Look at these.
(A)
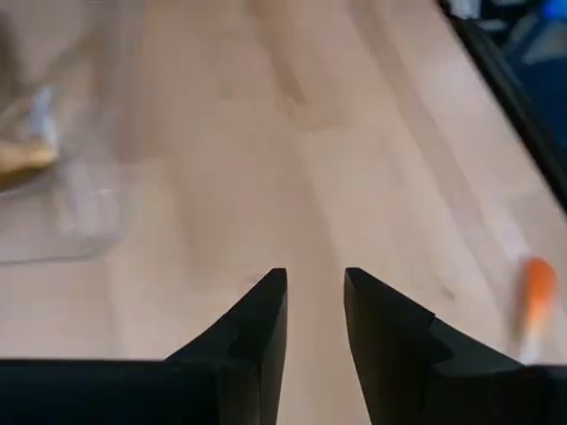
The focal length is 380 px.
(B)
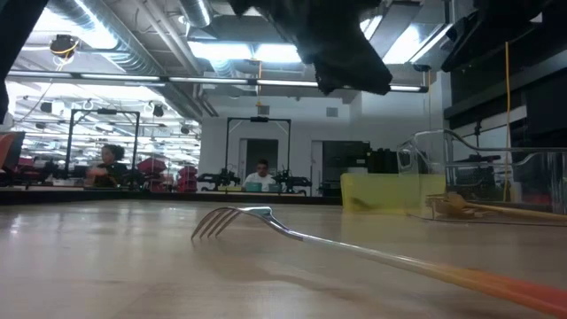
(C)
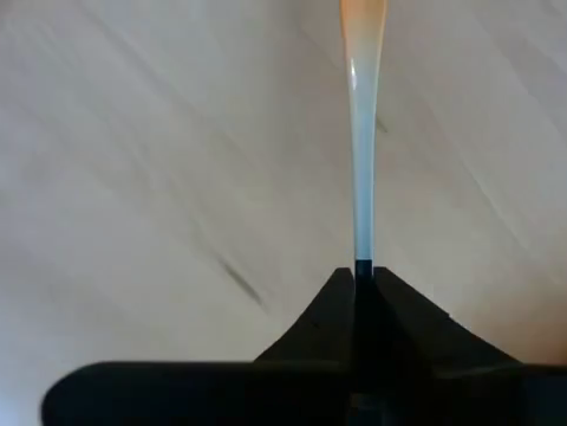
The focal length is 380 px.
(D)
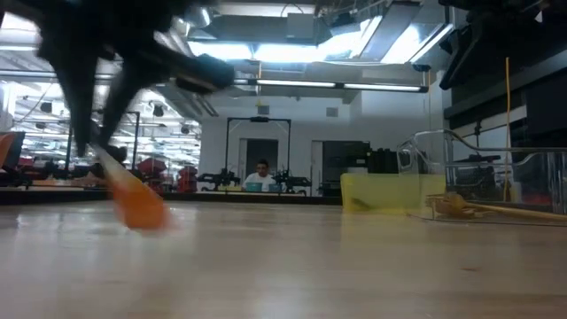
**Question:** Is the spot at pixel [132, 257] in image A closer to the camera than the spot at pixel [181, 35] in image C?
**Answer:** No.

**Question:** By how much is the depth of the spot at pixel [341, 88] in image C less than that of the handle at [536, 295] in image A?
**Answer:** 11.1 centimeters.

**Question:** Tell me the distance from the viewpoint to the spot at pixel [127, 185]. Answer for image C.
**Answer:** 15.7 centimeters.

